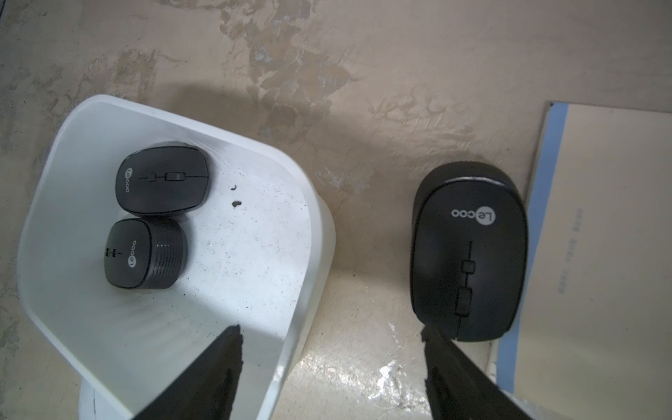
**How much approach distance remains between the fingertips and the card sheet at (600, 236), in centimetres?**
approximately 4.9 centimetres

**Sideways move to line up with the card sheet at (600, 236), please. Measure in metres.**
right by 0.148 metres

